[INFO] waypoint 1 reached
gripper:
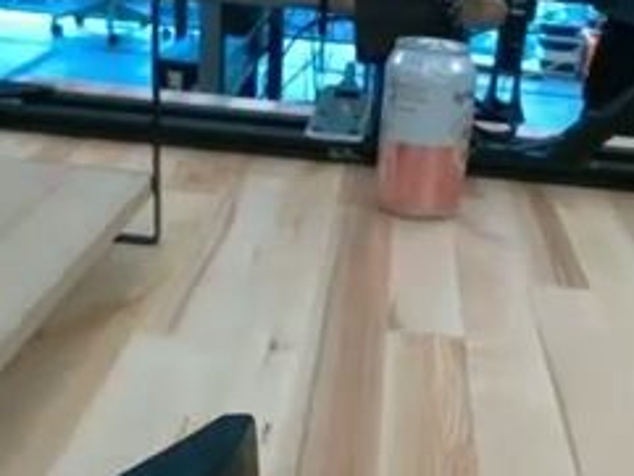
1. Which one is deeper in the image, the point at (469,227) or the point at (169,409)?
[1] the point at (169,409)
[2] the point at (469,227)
2
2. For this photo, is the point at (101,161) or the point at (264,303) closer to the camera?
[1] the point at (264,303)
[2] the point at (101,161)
1
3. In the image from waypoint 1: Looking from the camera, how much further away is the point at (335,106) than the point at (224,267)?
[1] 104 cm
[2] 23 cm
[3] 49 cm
2
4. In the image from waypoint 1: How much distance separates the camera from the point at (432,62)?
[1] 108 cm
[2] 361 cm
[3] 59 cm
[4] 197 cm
3
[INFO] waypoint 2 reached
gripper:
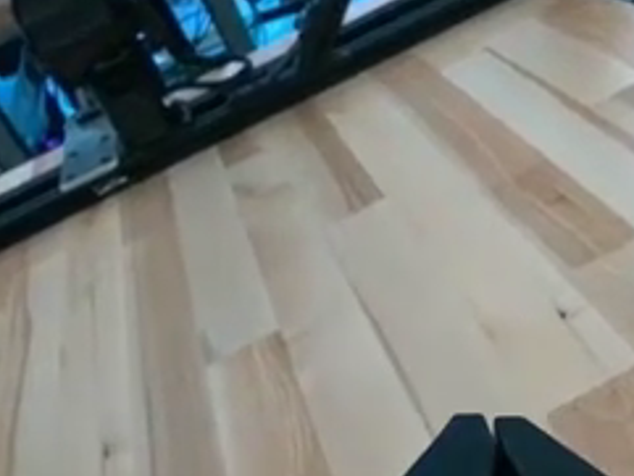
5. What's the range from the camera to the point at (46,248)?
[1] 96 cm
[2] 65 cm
2
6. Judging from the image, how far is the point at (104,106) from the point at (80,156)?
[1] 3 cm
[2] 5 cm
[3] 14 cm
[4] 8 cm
2
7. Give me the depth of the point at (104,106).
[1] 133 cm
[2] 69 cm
2
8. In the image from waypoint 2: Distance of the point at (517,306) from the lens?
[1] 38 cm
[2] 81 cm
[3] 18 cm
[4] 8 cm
1
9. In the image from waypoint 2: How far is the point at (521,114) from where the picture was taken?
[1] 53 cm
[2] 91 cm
1
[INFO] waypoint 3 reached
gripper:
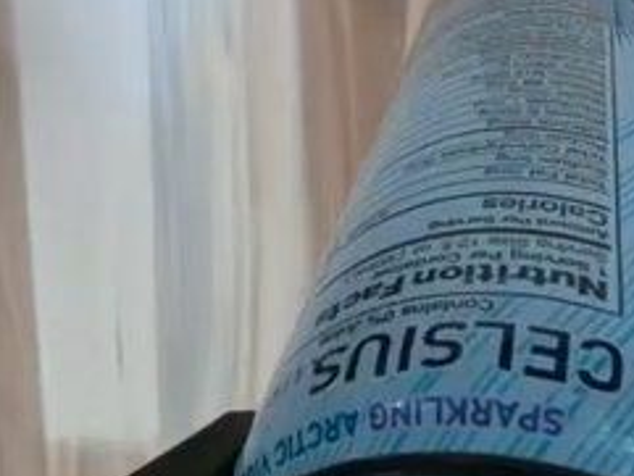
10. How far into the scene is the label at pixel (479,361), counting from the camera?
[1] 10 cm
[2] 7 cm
2
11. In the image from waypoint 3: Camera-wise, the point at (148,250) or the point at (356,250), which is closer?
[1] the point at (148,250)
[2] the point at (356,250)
2
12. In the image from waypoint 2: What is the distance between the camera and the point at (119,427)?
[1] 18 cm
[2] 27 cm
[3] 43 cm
3
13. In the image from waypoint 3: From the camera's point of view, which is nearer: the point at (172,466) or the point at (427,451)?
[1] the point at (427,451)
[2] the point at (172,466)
1
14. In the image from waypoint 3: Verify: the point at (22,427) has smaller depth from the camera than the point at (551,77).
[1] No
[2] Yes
1
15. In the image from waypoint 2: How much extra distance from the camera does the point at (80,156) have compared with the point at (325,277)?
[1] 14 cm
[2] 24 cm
2
